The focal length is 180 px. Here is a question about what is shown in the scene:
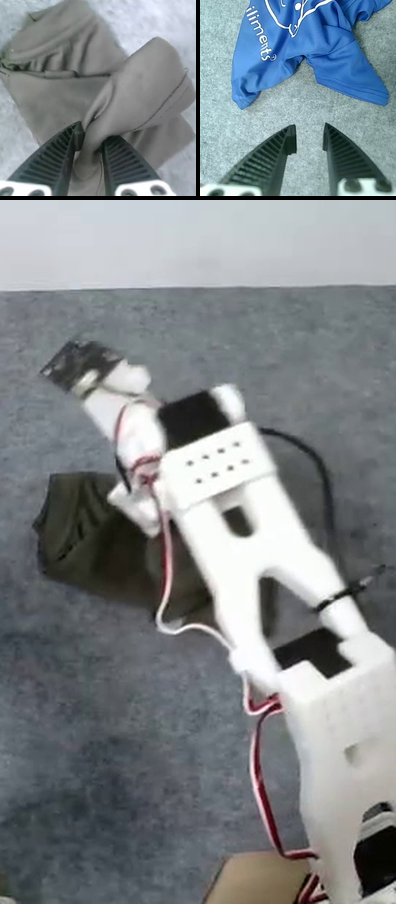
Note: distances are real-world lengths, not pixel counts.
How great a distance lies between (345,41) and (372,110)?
105 millimetres

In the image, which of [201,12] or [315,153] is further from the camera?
[201,12]

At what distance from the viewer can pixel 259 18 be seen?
0.282 metres

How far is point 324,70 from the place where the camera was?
259mm

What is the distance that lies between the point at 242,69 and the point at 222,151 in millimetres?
157

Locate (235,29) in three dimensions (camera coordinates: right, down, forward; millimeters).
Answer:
(-113, -123, 337)

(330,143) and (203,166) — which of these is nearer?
(330,143)

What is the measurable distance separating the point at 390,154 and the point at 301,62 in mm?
189

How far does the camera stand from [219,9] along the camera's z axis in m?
0.351

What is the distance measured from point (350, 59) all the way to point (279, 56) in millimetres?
115

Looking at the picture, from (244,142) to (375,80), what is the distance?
0.237 meters

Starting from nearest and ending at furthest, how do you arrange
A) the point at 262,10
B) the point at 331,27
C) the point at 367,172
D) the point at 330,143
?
the point at 367,172, the point at 330,143, the point at 331,27, the point at 262,10

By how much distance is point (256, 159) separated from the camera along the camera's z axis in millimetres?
97

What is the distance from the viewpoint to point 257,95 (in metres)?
0.321

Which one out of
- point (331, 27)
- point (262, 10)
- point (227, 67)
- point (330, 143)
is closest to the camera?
point (330, 143)

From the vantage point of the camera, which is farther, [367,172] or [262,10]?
[262,10]

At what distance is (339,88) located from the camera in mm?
270

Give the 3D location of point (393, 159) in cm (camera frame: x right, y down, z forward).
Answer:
(13.2, 8.5, 24.9)

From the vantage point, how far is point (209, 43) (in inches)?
14.04

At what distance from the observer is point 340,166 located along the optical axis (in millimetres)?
91

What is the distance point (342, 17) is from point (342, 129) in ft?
0.511

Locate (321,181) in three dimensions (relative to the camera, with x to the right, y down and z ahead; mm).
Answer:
(36, 128, 282)

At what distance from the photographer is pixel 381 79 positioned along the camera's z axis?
0.255 m
